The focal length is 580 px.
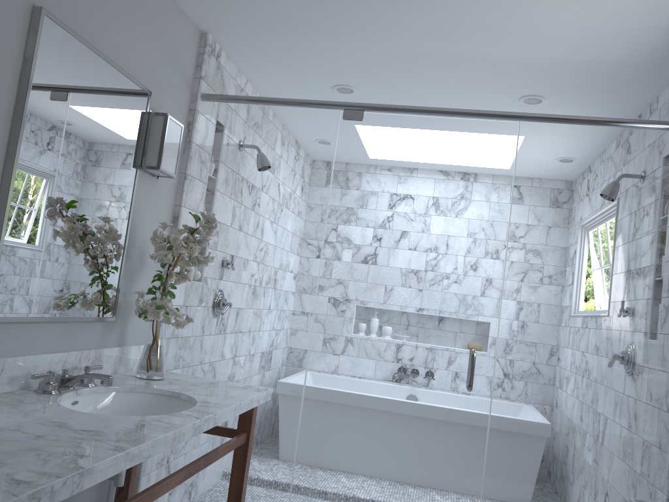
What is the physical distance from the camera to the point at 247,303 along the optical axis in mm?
6144

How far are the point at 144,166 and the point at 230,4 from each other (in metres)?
0.83

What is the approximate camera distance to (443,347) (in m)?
6.51

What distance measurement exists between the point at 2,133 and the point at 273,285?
500cm

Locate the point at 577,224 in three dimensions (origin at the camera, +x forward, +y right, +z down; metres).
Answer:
(7.05, 2.96, -0.32)

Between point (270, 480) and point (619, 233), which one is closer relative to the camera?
point (270, 480)

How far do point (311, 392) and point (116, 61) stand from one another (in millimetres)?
4174

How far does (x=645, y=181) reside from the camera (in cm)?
608

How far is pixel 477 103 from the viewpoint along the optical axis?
3397 mm

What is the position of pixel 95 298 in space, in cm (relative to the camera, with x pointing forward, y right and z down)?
(223, -92, 18)

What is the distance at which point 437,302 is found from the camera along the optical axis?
6.77 metres

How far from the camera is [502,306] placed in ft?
22.1

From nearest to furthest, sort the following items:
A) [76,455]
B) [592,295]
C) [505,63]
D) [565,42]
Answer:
[76,455], [565,42], [505,63], [592,295]

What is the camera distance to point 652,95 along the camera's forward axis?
9.78ft

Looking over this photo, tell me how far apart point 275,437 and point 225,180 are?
9.51 ft

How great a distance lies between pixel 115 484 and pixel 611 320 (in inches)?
197

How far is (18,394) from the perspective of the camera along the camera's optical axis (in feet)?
5.97

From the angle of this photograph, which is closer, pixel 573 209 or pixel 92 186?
pixel 92 186

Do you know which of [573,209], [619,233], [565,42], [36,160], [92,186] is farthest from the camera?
[573,209]

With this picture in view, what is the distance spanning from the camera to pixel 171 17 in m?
2.61

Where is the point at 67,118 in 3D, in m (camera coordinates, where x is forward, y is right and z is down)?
(1.96, -0.90, -0.45)

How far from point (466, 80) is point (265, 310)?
396cm

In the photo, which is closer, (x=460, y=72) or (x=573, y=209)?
(x=460, y=72)
